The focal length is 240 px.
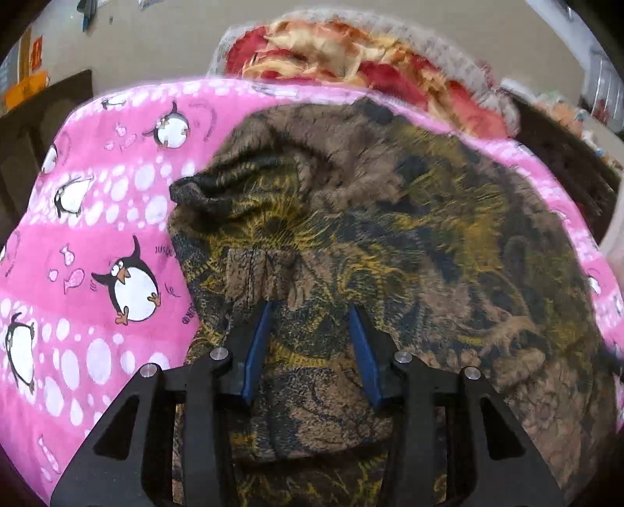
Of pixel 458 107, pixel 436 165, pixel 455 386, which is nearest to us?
pixel 455 386

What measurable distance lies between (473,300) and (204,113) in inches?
9.79

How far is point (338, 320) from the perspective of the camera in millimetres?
111

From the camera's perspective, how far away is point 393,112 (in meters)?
0.198

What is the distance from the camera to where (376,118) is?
0.192 metres

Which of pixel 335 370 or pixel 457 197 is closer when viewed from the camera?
pixel 335 370

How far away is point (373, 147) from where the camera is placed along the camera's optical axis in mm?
183

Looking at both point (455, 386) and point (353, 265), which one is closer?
point (455, 386)

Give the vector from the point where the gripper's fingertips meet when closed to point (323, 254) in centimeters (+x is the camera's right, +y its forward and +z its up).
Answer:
(0.8, 0.3, 3.5)

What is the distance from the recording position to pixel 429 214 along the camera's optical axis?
158 mm

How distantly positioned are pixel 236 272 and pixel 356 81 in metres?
0.388

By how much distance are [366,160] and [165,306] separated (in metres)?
0.173

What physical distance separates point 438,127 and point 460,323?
0.345m

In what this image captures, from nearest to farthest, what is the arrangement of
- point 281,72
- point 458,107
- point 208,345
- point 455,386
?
point 455,386 → point 208,345 → point 281,72 → point 458,107

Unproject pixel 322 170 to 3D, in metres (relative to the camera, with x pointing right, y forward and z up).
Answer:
(0.009, 0.164, 0.060)

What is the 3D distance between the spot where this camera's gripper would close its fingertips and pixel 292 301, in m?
0.021

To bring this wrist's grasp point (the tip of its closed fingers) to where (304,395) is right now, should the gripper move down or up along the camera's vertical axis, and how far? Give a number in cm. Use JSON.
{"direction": "down", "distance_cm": 2.4}

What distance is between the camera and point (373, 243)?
0.470 ft

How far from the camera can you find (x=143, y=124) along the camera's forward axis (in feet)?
0.520

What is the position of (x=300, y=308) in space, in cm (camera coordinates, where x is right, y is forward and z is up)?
(-0.4, 11.3, -2.6)

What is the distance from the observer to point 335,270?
12.8 centimetres

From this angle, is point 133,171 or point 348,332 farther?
point 133,171

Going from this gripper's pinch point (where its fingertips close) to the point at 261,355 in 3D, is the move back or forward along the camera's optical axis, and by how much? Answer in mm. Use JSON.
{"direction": "back", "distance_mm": 45}

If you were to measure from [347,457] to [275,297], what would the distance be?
82 millimetres

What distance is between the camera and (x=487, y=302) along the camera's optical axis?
12.3 centimetres

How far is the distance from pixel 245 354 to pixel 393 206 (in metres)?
0.137

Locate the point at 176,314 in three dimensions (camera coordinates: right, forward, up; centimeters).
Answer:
(-7.0, 11.0, -3.1)
